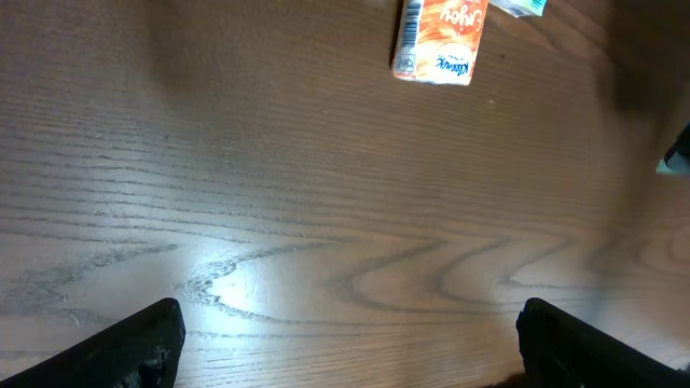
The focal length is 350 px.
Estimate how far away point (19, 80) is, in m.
0.174
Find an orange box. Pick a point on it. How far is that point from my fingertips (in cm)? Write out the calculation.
Where the fingertips would meet: pixel (343, 318), depth ≈ 9.5 cm
Orange box: pixel (442, 23), depth ≈ 22.0 cm
Ahead = object depth - fingertip depth = 22.0 - 9.5 = 12.5 cm
Right of the fingertips ≈ 6.1 cm
Down from the fingertips ≈ -14.3 cm
Total distance = √(ahead² + right² + down²) = √(12.5² + 6.1² + (-14.3)²) = 19.9 cm
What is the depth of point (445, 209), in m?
0.318
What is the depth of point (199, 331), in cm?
25.7
